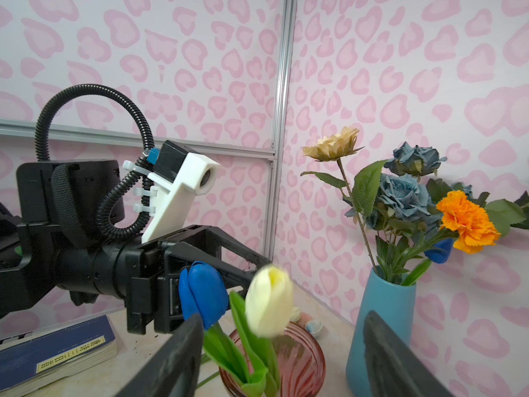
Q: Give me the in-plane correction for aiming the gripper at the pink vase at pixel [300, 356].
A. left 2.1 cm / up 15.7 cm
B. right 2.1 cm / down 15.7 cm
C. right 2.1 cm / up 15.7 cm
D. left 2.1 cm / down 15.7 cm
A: B
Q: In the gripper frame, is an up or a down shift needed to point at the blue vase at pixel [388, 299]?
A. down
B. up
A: A
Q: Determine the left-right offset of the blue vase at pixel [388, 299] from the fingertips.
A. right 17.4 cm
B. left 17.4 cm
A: A
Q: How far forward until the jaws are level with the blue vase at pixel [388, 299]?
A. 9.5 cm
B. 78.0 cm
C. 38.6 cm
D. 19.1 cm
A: D
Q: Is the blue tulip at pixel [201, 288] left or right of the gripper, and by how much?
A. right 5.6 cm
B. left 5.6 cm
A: B
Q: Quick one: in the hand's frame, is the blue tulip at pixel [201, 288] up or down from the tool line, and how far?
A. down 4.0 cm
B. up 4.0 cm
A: A
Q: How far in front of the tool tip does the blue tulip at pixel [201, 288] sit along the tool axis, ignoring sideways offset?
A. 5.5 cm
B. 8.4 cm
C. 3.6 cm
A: A
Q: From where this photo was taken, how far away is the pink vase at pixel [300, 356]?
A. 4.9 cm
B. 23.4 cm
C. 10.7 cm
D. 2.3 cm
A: B
